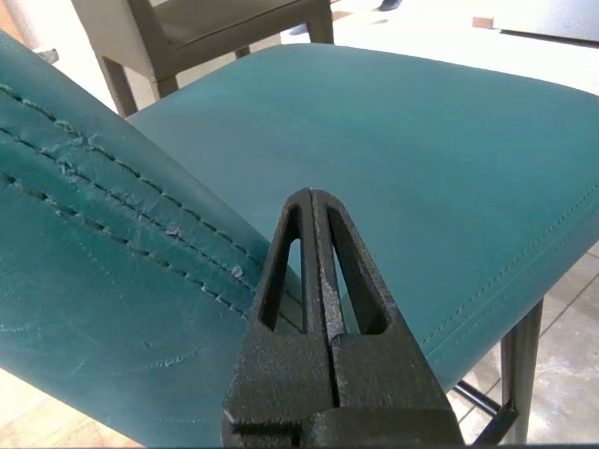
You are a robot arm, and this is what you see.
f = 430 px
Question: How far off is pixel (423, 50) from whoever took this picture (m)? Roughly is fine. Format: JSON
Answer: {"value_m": 2.0}

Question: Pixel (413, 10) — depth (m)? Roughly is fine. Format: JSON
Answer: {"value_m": 2.4}

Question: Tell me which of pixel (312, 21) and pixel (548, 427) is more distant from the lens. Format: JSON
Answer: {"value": "pixel (312, 21)"}

